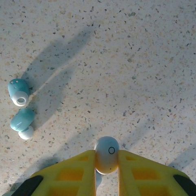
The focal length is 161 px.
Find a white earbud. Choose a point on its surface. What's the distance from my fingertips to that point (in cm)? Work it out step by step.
Where the fingertips would meet: pixel (107, 159), depth ≈ 9.3 cm
White earbud: pixel (107, 154), depth ≈ 8.9 cm
Forward = object depth - fingertip depth = 8.9 - 9.3 = -0.4 cm
Right of the fingertips ≈ 0.0 cm
Down from the fingertips ≈ -0.4 cm
Distance = √(forward² + right² + down²) = √((-0.4)² + 0.0² + (-0.4)²) = 0.6 cm
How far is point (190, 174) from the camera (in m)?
0.171
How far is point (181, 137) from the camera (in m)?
0.167
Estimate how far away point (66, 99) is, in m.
0.150
